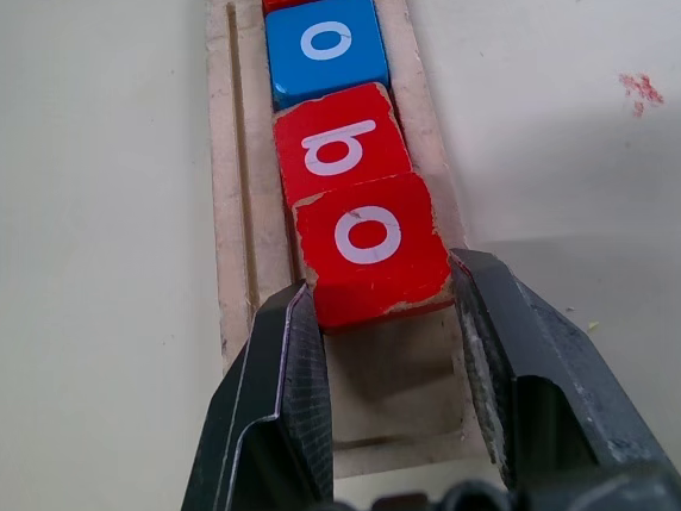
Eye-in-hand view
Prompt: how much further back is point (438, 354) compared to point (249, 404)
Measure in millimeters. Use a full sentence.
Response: Point (438, 354) is farther from the camera than point (249, 404) by 38 mm.

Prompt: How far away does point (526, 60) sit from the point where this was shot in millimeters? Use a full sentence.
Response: The camera depth at point (526, 60) is 127 mm.

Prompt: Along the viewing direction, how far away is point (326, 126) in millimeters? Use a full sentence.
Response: The distance between the lens and point (326, 126) is 114 mm.

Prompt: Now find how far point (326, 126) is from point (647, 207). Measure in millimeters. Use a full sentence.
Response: The vector from point (647, 207) to point (326, 126) has a length of 79 mm.

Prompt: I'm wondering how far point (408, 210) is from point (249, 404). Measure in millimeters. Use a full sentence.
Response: The distance of point (249, 404) from point (408, 210) is about 51 mm.

